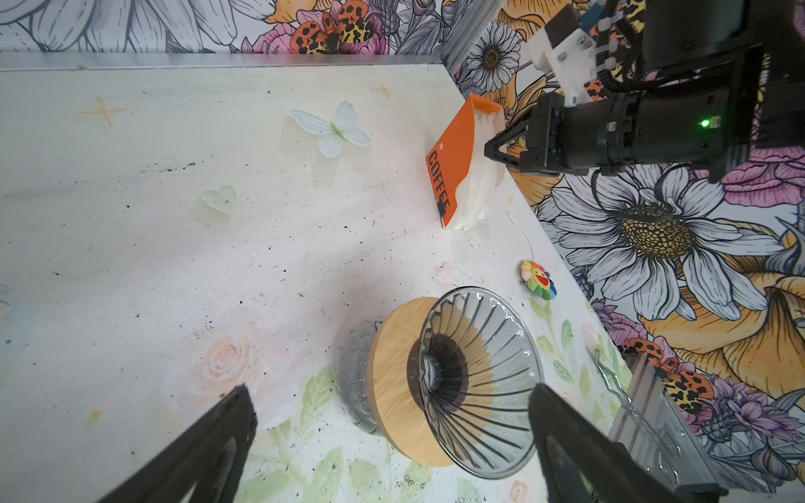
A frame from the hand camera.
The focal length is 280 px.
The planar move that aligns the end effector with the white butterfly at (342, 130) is 2.8 in left and 1.5 in up.
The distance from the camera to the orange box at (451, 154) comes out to 16.5 in.
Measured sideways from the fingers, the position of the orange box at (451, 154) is 3.6 in right.
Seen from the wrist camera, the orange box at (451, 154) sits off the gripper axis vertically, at 0.3 in up.
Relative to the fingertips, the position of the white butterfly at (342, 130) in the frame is higher.
